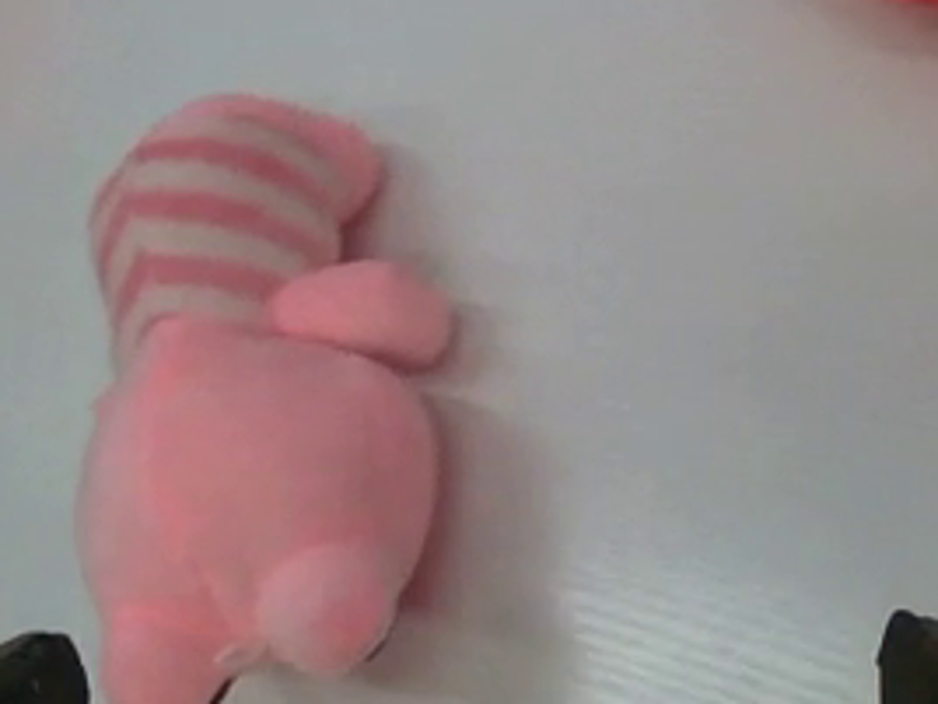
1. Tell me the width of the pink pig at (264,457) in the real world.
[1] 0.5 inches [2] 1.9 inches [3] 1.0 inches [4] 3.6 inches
[4]
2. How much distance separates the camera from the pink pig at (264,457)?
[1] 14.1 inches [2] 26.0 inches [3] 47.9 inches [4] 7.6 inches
[1]
